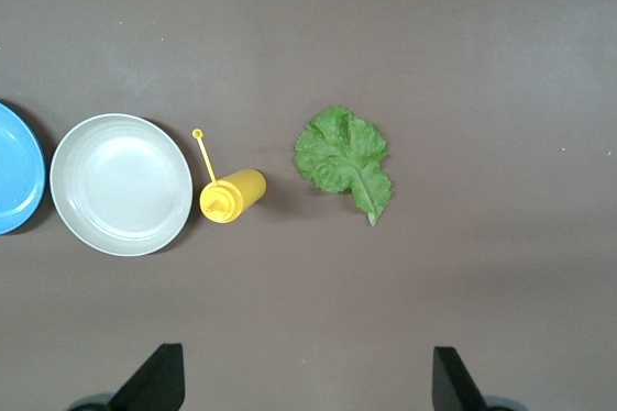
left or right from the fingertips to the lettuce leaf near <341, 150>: right
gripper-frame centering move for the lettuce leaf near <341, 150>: 16 millimetres right, then 81 millimetres up
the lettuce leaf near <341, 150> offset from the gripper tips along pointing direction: 423 millimetres
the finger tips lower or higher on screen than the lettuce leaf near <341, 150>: lower
